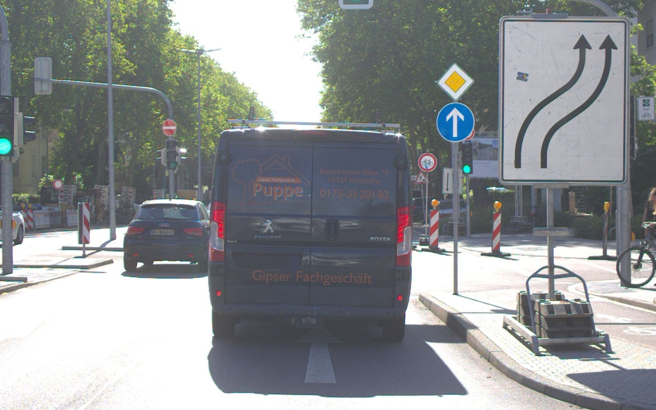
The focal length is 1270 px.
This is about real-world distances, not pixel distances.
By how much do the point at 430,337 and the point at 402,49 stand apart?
48.7 metres

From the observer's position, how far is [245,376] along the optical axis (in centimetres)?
1062

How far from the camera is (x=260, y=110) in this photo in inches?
495

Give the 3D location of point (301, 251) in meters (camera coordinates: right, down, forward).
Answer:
(-0.26, 0.45, 12.27)

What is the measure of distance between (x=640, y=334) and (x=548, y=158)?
10.2 feet

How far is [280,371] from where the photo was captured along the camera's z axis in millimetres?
10874

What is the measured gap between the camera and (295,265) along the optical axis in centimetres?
1207

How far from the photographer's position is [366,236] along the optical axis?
1219 cm

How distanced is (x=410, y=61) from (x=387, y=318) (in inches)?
2037

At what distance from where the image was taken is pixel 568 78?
40.1 ft

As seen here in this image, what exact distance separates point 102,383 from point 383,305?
3.24 meters

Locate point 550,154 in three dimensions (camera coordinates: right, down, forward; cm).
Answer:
(213, -49, 1221)

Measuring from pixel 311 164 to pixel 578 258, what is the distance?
898 inches

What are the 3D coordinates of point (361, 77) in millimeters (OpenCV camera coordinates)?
(1670, -6271, 62752)

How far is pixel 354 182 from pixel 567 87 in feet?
7.34

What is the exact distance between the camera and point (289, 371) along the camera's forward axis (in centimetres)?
1093

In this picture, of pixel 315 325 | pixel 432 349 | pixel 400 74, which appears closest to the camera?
pixel 315 325

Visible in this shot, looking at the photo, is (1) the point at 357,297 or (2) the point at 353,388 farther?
(1) the point at 357,297

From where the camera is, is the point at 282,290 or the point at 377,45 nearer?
the point at 282,290

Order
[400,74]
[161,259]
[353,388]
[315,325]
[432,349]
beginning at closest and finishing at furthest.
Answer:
[353,388] → [315,325] → [432,349] → [161,259] → [400,74]

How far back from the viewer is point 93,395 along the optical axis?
947cm

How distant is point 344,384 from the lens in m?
10.1
